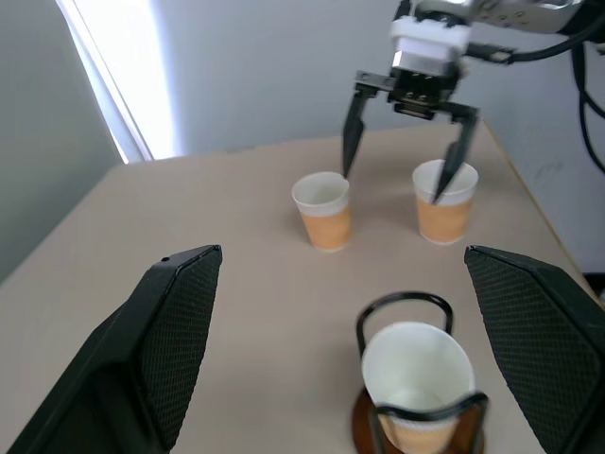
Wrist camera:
From the lens, the spot at (406, 226) is about 45.9 cm away.
The spot at (412, 330) lies at a distance from the spot at (540, 224) of about 27.5 cm.
Relative to the camera, the spot at (364, 91) sits at a depth of 31.3 cm.
